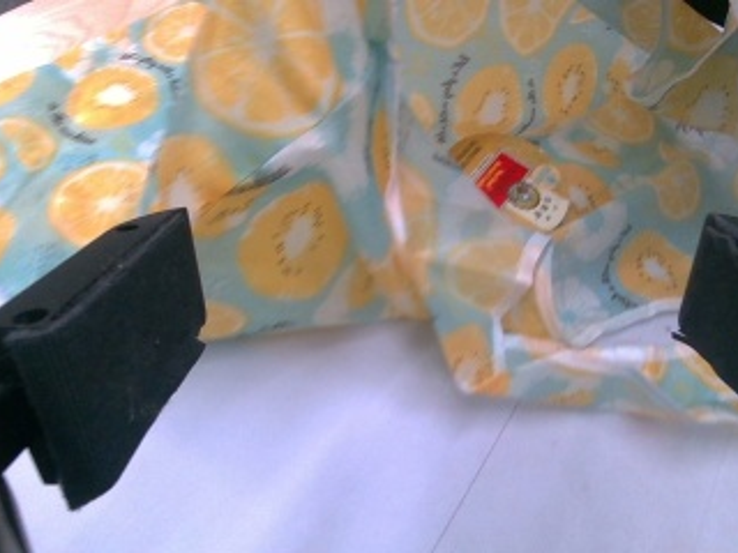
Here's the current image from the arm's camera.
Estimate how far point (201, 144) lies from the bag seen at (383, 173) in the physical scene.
0.068 m
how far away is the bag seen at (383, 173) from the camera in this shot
0.202 m
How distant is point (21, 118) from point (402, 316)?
0.224 m
